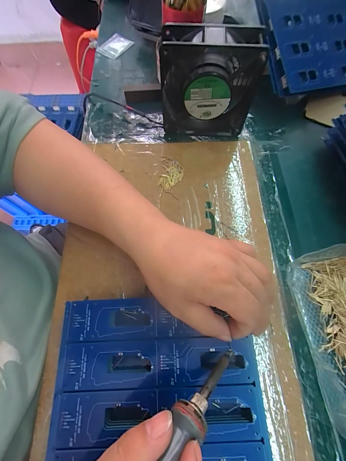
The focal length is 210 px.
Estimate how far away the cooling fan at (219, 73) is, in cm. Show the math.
Edge pixels: (210, 24), (210, 137)
Real size ≈ 15.2 cm
Apparent size = 137 - 24 = 113 px
Depth = focal length × real size / apparent size = 210 × 15.2 / 113 = 28.2 cm
